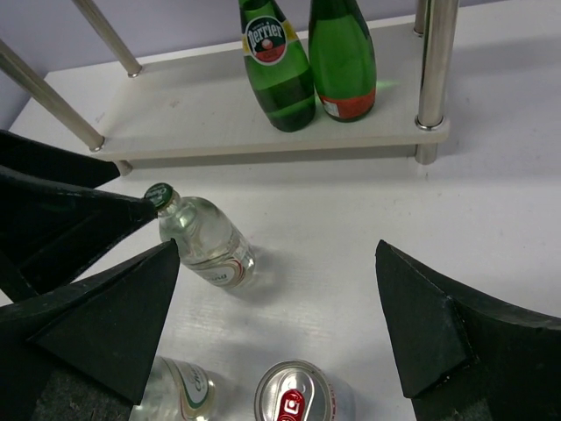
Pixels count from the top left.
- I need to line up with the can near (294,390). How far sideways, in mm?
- 10 mm right
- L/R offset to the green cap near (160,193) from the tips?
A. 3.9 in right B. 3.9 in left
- B.
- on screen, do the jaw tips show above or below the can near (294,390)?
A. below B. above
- B.
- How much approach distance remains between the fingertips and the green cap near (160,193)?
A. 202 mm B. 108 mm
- B.
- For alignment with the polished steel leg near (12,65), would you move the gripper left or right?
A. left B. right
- A.
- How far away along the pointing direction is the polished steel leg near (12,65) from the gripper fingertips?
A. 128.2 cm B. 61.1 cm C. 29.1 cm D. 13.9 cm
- C.
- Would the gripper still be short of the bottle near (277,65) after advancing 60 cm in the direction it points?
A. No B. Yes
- A.
